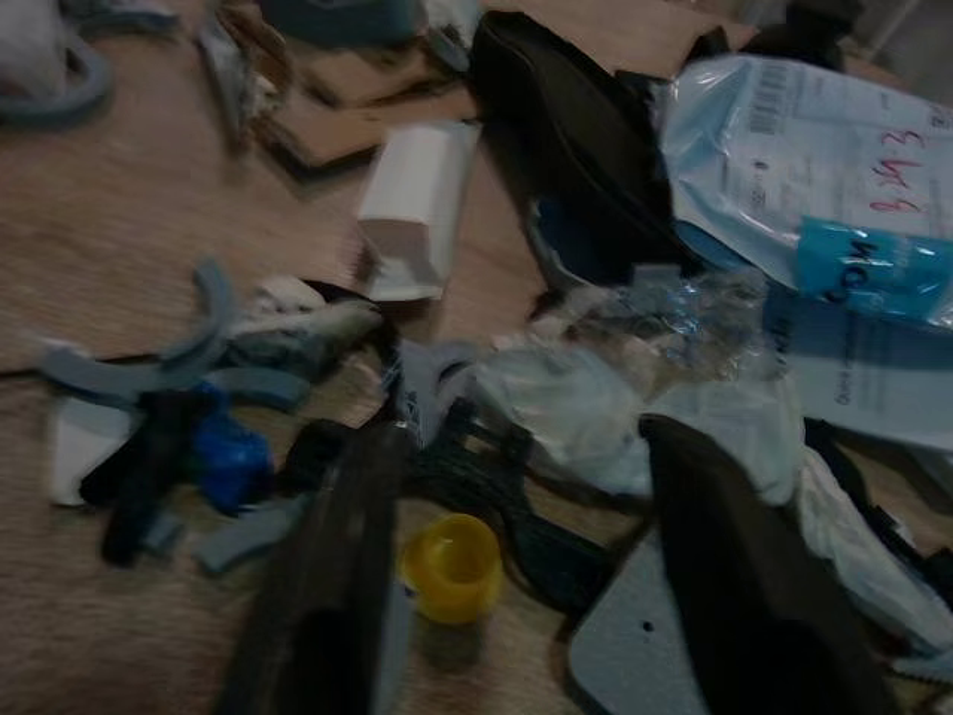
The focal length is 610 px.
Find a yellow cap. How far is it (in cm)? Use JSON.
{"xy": [450, 565], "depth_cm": 17.6}
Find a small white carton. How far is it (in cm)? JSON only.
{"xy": [417, 185], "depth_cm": 25.4}
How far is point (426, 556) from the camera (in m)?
0.174
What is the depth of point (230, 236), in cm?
25.4
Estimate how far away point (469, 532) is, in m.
0.179
